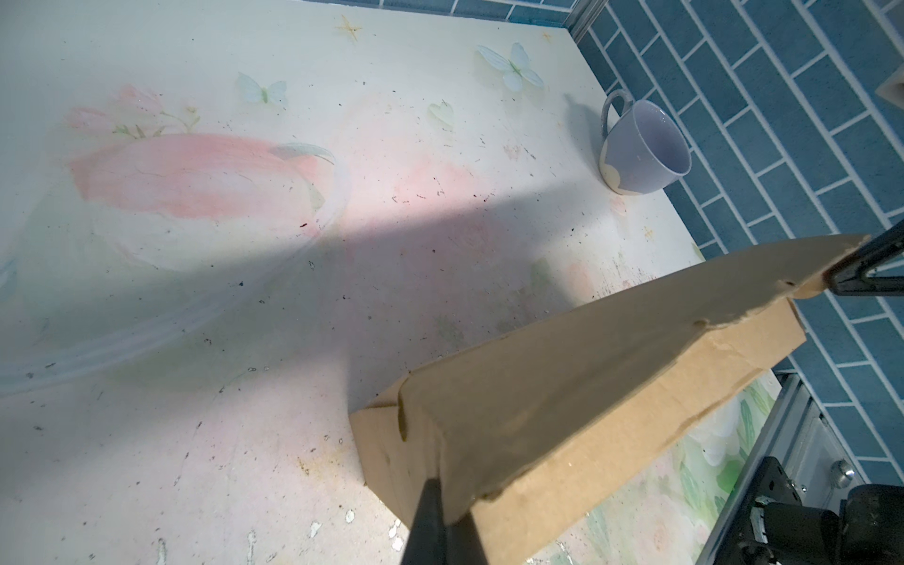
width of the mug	125mm.
